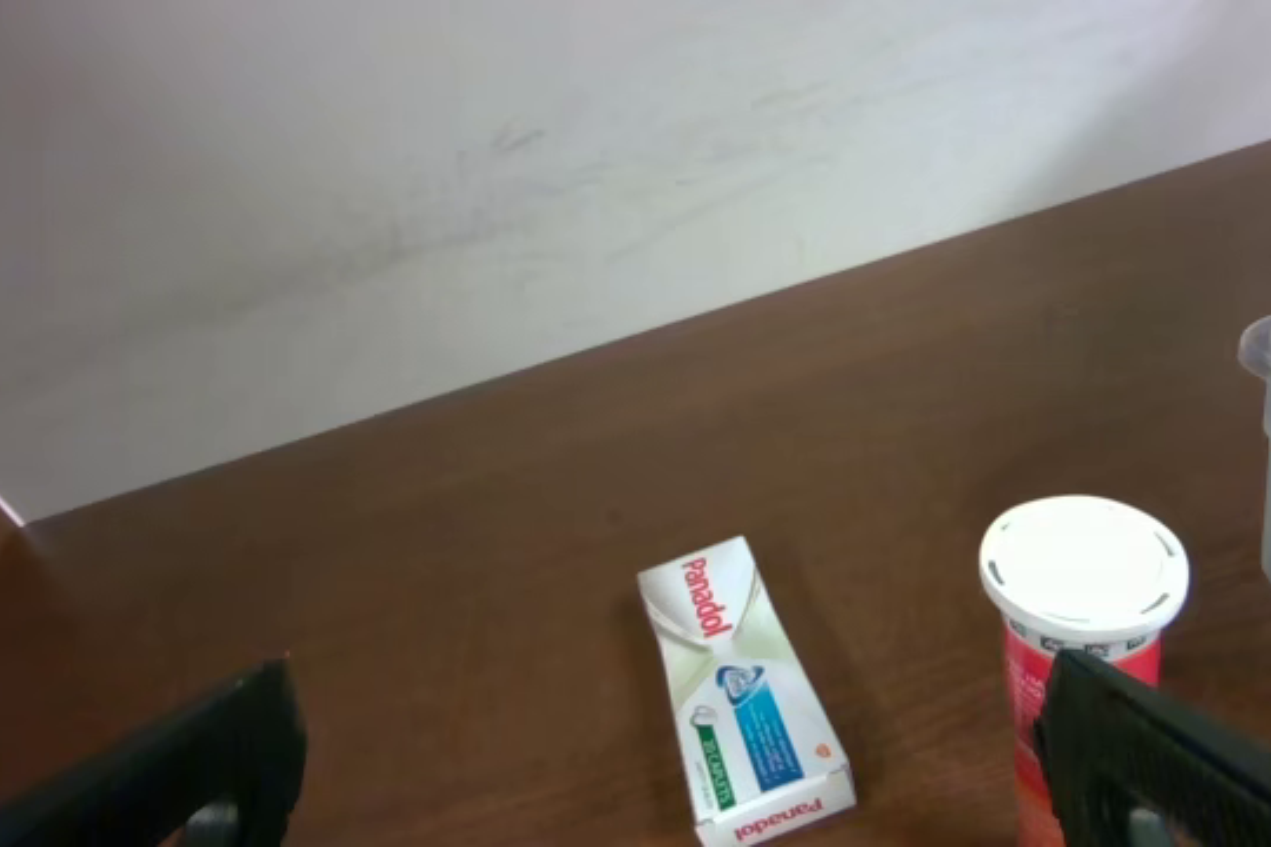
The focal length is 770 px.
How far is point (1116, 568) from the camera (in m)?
0.141
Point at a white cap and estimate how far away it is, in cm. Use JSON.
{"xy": [1081, 556], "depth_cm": 14.5}
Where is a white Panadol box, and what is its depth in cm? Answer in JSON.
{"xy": [761, 751], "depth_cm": 24.9}
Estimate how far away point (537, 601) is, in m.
0.386
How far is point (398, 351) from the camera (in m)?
0.619
